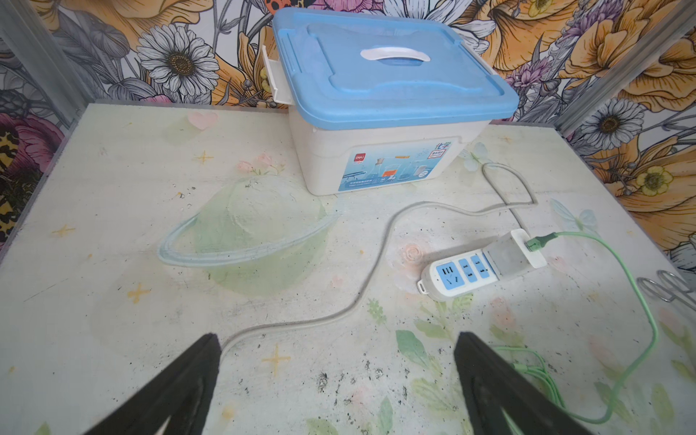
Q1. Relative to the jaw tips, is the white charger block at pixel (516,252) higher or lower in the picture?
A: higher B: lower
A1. A

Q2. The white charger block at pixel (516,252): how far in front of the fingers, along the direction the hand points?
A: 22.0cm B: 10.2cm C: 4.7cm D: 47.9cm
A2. A

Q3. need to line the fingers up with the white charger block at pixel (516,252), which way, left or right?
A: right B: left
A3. A

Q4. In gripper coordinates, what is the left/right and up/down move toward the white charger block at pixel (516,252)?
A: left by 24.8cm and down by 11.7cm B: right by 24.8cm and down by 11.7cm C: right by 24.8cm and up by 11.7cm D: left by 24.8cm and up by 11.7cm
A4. B

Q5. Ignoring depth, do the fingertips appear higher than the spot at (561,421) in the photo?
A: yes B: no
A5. A

